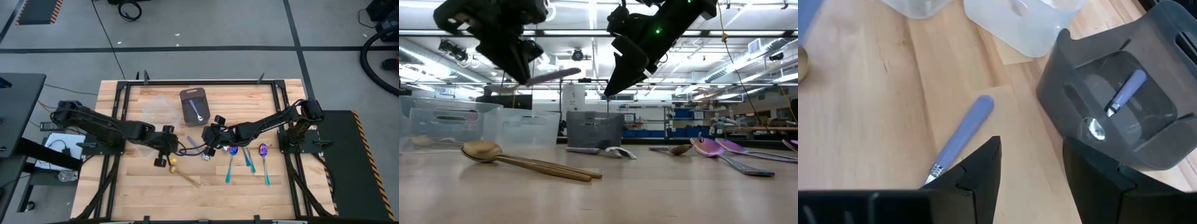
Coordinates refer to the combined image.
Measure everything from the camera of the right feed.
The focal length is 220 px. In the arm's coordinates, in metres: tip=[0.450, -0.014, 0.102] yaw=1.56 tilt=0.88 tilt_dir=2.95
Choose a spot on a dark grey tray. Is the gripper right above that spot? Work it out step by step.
Dark grey tray: at (1179, 30)
Going straight down, the gripper lands at: (999, 182)
Offset right in the image ≈ 0.202 m
Offset up in the image ≈ 0.171 m
Image right, in the arm's axes = (cos(yaw), sin(yaw)) = (cos(1.56), sin(1.56)) = (0.011, 1.000)
Image up, in the arm's axes = (-sin(yaw), cos(yaw)) = (-1.000, 0.011)
Move = offset right · image right + offset up · image up = 0.202 · (0.011, 1.000) + 0.171 · (-1.000, 0.011) = (-0.169, 0.204) m
New position = tip + move = (0.450, -0.014) + (-0.169, 0.204) = (0.281, 0.190) m
Distance to move = √((-0.169)² + 0.204²) = 0.265 m
Lined up (within 0.02 m)? 0.265 ≥ 0.02, so no
